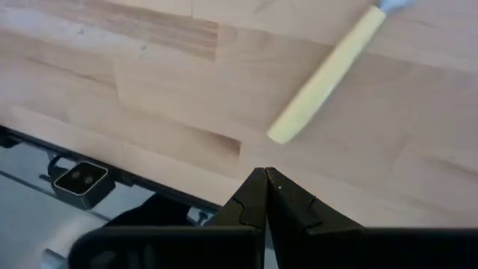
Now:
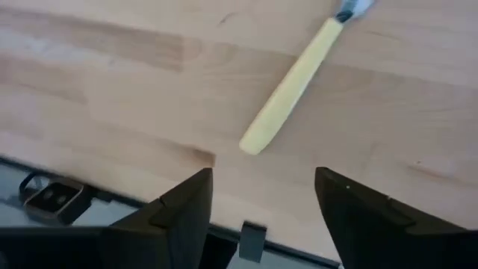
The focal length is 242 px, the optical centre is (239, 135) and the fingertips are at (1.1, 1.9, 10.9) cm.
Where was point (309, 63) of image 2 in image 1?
[347, 54]
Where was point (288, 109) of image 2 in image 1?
[320, 101]
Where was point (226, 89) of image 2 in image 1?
[258, 77]
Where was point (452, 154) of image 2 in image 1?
out of view
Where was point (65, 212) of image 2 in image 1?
[90, 193]
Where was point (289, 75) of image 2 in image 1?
[324, 65]
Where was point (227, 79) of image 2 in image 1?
[259, 67]
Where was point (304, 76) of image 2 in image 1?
[340, 67]
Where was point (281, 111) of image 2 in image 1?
[312, 103]
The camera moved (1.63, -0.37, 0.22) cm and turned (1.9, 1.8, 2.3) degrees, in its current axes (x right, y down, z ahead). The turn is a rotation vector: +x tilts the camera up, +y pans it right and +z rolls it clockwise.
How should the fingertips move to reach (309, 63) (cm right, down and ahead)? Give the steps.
Match in image 1: (347, 54)
Lens distortion: small
Corrected for the turn = (347, 54) rotated by (-1.9, -1.8, -2.3) degrees = (334, 60)
Shift in x = 334 - 309 = 25 px
Pixels from centre = 334 - 239 = 95 px
Depth = (focal length * move right - pixels from centre * move ahead) / shift = (242 * 1.63 - 95 * 0.22) / 25 = (394.46 - 20.9) / 25 = 373.56 / 25 = 14.9 cm
Right of the camera = (x - centre x) * depth / focal length = (309 - 239) * 14.9 / 242 = 4.3 cm
Down from the camera = (y - centre y) * depth / focal length = (63 - 135) * 14.9 / 242 = -4.4 cm
Offset = (right, down, depth) - fingertips = (4.3, -4.4, 14.9) - (1.1, 1.9, 10.9) = (3.2, -6.3, 4.0) cm
Between the fingers? no
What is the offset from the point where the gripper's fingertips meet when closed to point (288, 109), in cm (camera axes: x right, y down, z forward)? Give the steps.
Match in image 1: (320, 101)
Lens distortion: small
Corrected for the turn = (320, 101) rotated by (-1.9, -1.8, -2.3) degrees = (310, 106)
Shift in x = 310 - 288 = 22 px
Pixels from centre = 310 - 239 = 71 px
Depth = (focal length * move right - pixels from centre * move ahead) / shift = (242 * 1.63 - 71 * 0.22) / 22 = (394.46 - 15.62) / 22 = 378.84 / 22 = 17.2 cm
Right of the camera = (x - centre x) * depth / focal length = (288 - 239) * 17.2 / 242 = 3.5 cm
Down from the camera = (y - centre y) * depth / focal length = (109 - 135) * 17.2 / 242 = -1.8 cm
Offset = (right, down, depth) - fingertips = (3.5, -1.8, 17.2) - (1.1, 1.9, 10.9) = (2.4, -3.7, 6.3) cm
Between the fingers? no
